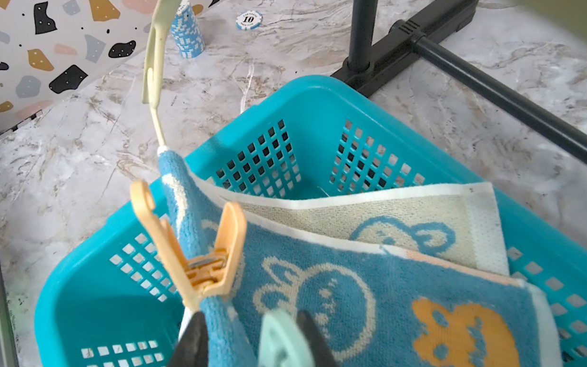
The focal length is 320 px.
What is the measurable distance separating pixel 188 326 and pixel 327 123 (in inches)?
8.31

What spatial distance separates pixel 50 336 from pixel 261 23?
1.403 feet

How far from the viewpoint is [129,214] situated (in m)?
0.22

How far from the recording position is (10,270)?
0.31 m

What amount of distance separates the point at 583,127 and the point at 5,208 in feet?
2.07

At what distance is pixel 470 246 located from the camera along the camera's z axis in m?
0.21

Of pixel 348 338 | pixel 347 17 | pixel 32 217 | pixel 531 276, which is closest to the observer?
pixel 348 338

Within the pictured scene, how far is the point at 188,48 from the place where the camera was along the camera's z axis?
0.42 m

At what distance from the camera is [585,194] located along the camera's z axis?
0.32 m

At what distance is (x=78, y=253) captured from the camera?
0.21 meters

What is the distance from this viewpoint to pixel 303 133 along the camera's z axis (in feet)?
0.93

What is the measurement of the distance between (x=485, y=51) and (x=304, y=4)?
9.69 inches

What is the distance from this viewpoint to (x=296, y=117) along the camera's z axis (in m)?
0.27

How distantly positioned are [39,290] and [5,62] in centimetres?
32.7

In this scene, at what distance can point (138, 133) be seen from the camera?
382mm

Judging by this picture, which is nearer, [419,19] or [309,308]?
[309,308]

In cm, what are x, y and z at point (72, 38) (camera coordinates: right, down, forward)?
(-34.7, -21.1, 44.1)

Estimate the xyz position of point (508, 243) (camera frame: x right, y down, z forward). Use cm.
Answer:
(12.4, 3.1, 21.2)

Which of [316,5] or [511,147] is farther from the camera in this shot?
[316,5]

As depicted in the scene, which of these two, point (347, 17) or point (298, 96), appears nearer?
point (298, 96)

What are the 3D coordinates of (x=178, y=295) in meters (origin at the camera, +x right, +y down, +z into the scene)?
(-0.104, 0.092, 0.285)

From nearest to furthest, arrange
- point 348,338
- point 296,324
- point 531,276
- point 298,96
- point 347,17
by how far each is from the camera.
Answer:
point 296,324, point 348,338, point 531,276, point 298,96, point 347,17
